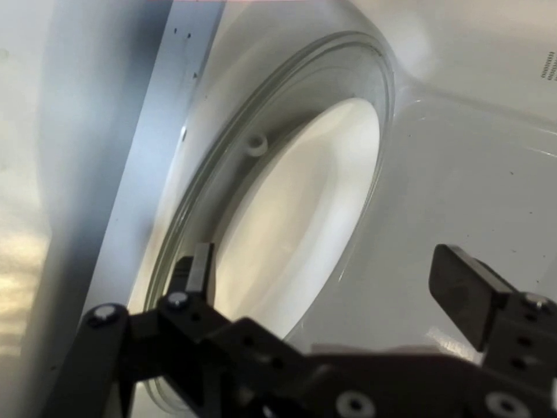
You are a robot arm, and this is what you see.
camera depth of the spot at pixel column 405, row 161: 0.387 m
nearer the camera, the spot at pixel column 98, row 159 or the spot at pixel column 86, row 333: The spot at pixel column 86, row 333
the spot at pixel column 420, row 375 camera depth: 0.086 m
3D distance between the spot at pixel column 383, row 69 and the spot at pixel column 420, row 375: 0.231 m
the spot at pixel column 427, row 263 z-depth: 0.384 m
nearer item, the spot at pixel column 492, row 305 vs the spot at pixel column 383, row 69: The spot at pixel column 492, row 305
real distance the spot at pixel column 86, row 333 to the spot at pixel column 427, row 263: 0.345 m
